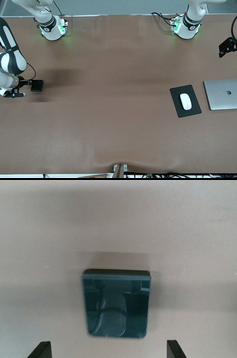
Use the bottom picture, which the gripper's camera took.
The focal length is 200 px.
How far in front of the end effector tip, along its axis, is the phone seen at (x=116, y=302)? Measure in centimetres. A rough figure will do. 6 cm forward.
